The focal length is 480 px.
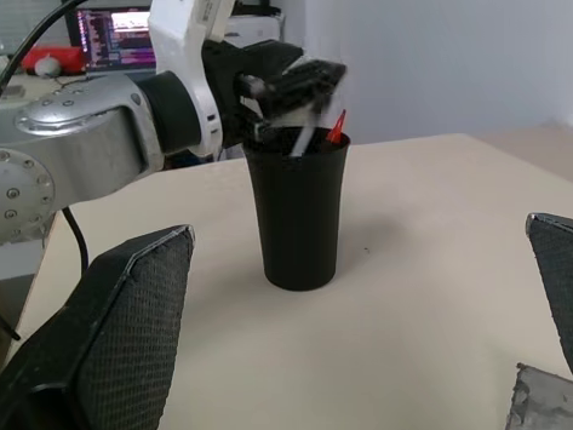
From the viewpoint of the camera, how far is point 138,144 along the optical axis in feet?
0.853

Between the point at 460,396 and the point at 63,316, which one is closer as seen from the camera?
the point at 63,316

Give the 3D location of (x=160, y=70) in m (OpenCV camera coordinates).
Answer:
(-0.073, -0.085, 0.285)

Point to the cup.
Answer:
(297, 207)

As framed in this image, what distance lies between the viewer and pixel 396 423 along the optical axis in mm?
254

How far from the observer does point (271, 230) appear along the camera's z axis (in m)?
0.350

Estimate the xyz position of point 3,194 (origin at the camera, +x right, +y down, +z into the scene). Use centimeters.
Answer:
(-12.8, -0.9, 22.3)

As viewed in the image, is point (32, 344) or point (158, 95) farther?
point (158, 95)

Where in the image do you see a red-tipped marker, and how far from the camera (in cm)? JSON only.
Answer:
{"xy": [337, 131], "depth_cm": 35.0}

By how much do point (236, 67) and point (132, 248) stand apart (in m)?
0.219

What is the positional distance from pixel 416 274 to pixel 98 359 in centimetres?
34.3

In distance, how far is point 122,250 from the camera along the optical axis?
0.081 meters

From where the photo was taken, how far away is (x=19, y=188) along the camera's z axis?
0.742ft

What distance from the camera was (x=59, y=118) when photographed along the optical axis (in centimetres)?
23.4

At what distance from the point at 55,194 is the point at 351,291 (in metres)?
0.218

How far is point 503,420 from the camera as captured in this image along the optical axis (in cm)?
24.9

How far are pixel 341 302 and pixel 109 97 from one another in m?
0.209

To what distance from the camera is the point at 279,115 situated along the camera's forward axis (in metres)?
0.300

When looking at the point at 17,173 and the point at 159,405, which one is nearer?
the point at 159,405
